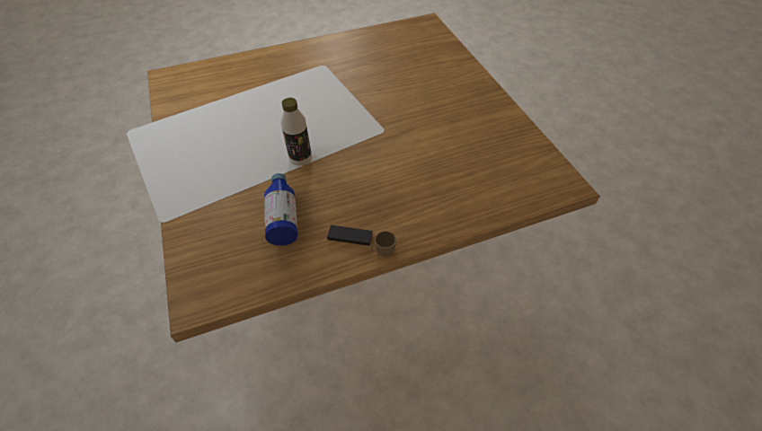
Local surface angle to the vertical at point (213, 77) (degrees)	90
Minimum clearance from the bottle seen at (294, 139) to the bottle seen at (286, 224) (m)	0.063
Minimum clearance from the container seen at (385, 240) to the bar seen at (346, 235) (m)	0.012
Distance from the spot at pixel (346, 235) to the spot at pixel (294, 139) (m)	0.238
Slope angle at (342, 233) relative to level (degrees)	1
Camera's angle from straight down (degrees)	38
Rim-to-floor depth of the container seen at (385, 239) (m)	0.025
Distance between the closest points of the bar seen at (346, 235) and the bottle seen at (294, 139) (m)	0.188
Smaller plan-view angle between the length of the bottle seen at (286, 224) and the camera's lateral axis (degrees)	80
